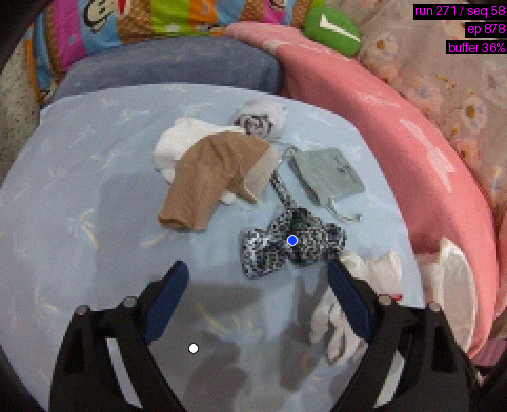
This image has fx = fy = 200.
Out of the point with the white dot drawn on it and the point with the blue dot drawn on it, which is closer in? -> The point with the white dot drawn on it.
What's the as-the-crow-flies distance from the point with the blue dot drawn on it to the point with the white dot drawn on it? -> 0.12 meters.
